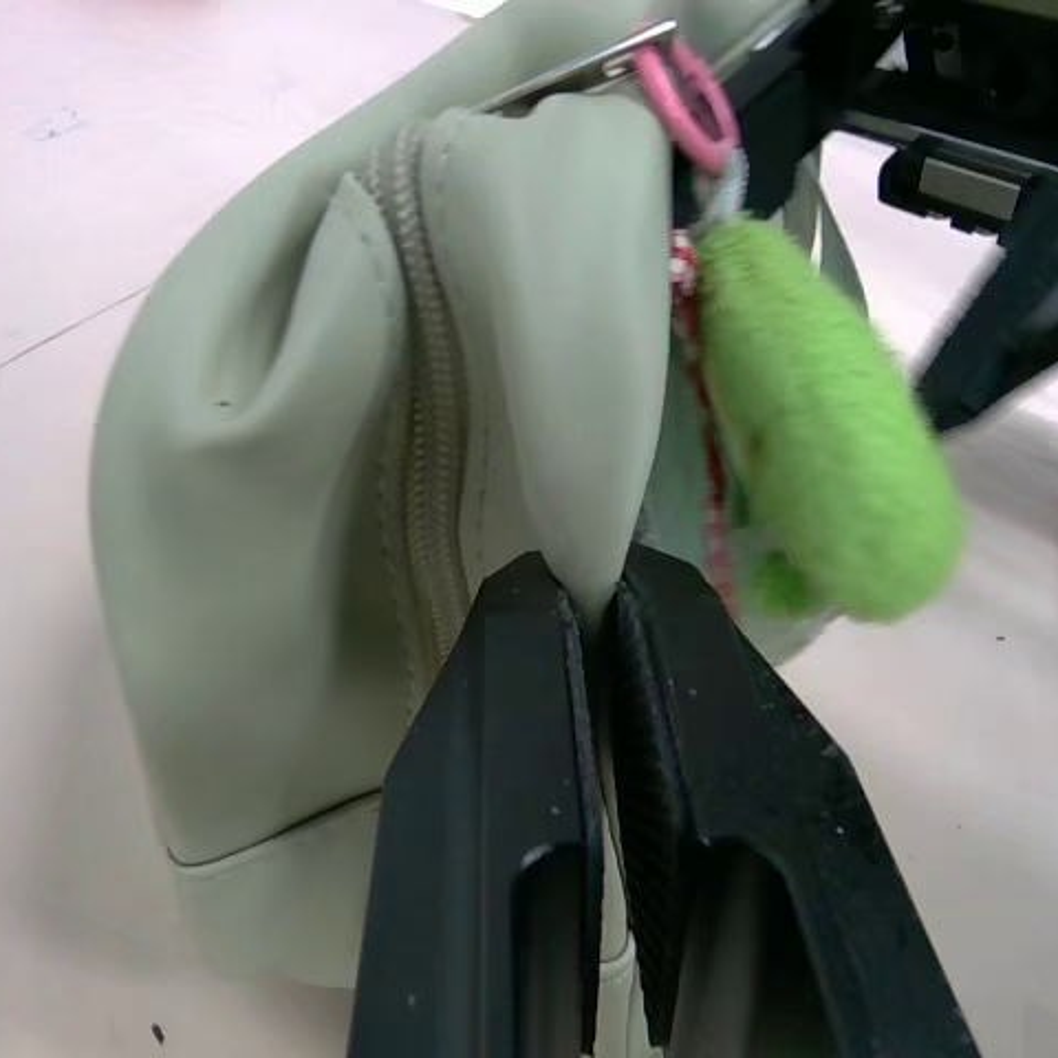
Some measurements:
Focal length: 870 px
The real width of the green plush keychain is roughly 21 mm.
